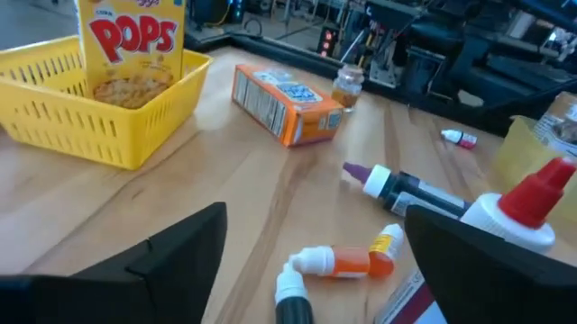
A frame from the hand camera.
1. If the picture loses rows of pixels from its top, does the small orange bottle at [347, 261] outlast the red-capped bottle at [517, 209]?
Yes
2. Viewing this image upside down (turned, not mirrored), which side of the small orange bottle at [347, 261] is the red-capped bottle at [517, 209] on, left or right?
Left
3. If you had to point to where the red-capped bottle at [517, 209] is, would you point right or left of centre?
Right
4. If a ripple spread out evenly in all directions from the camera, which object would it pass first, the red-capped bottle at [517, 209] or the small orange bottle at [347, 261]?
The red-capped bottle
